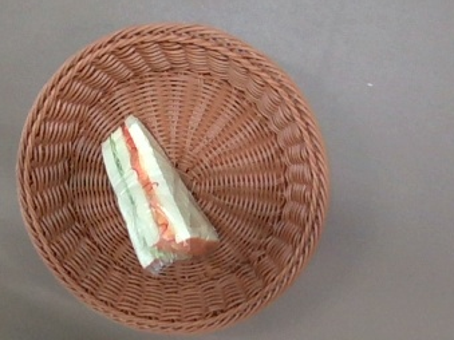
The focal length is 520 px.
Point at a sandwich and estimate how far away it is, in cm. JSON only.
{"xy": [156, 200], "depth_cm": 44.4}
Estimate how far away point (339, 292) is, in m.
0.564
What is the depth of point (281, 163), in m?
0.519
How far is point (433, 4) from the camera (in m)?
0.479
